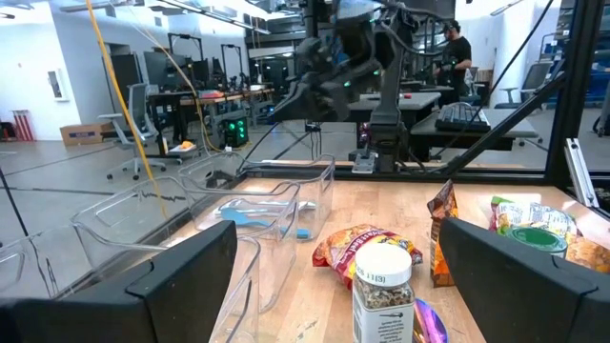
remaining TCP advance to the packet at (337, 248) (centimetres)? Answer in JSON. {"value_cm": 25.6}
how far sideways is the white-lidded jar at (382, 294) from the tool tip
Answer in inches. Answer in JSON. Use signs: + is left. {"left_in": -1.9}
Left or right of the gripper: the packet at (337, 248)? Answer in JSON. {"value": "right"}
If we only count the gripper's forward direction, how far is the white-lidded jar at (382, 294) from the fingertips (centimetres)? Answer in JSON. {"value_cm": 9.7}
